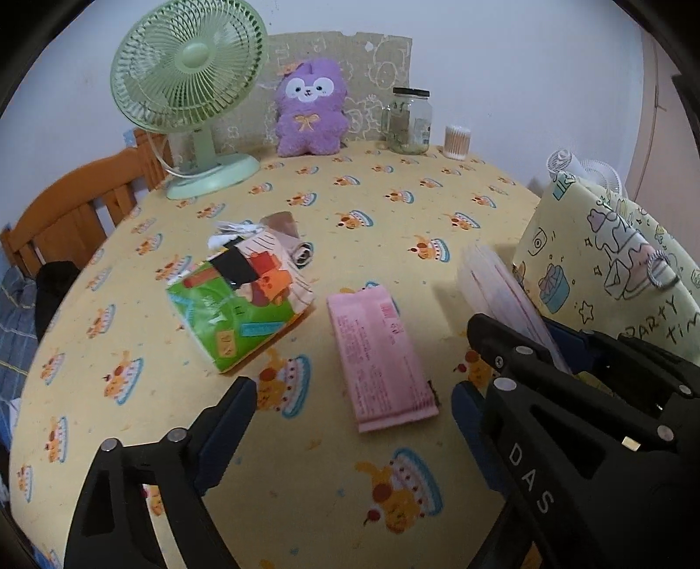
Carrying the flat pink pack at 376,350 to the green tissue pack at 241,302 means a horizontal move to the left in the frame.
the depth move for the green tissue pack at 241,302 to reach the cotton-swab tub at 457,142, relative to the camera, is farther
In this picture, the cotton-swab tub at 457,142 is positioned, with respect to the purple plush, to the right.
